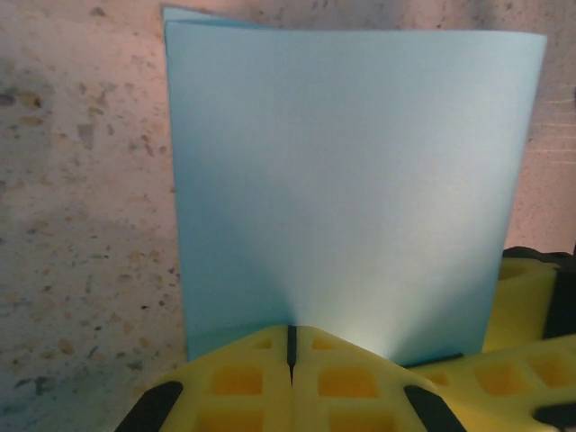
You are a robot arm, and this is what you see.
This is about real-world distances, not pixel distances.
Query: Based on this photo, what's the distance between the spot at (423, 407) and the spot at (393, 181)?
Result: My estimate is 5.5 cm.
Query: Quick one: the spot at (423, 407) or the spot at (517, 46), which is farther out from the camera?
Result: The spot at (517, 46).
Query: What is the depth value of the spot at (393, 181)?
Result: About 9.3 cm.
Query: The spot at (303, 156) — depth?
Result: Approximately 8.4 cm.
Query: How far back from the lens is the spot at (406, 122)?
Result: The depth is 8.9 cm.
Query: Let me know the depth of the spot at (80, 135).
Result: About 6.2 cm from the camera.
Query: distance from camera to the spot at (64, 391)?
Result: It's about 6.8 cm away.
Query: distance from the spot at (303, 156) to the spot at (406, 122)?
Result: 2.9 cm or so.
